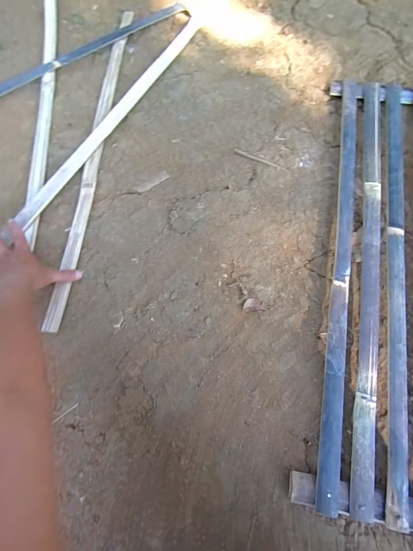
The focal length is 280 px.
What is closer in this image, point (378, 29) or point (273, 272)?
point (273, 272)

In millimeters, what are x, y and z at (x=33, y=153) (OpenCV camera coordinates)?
(-400, -282, 659)

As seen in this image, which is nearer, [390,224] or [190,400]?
[190,400]

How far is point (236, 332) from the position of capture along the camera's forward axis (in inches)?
21.50

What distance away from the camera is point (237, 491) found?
459 millimetres

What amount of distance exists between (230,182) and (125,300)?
34.5 cm

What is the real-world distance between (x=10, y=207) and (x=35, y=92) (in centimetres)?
35.0

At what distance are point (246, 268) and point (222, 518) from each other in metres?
0.42

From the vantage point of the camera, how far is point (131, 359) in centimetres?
53.1

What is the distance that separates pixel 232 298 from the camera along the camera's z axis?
563 millimetres

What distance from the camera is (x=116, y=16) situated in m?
0.83

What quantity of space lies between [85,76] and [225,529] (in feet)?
3.38

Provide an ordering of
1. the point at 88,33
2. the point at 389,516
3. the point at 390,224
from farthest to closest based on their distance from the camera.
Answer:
1. the point at 88,33
2. the point at 390,224
3. the point at 389,516

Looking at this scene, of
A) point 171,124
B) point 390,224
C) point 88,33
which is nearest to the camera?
point 390,224

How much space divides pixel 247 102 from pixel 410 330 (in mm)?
637

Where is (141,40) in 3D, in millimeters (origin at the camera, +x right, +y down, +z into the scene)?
(-183, -660, 799)

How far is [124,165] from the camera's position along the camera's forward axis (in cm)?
66.3

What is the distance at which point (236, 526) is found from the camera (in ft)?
1.45

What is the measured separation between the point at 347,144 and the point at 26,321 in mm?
699

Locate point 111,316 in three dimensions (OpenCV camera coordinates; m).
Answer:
(-0.185, 0.080, 0.552)

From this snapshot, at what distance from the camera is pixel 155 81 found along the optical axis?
0.73m

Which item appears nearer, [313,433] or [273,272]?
[313,433]

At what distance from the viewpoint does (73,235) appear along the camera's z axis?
1.925 feet
